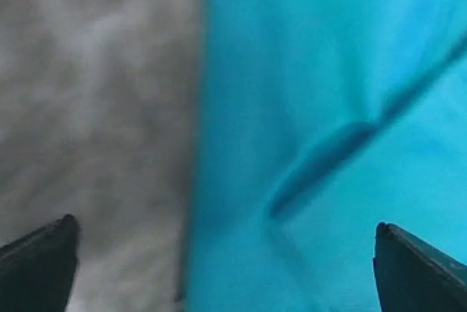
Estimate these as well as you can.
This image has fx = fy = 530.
Query: What lateral correction lines the TCP up with the teal cloth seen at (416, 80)? In cm, please. Return JSON. Use signs: + is right.
Result: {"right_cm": 7.0}
Query: How much reach is still needed along the approach axis to get level with the teal cloth? In cm, please. Return JSON.
Result: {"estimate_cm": 7.0}
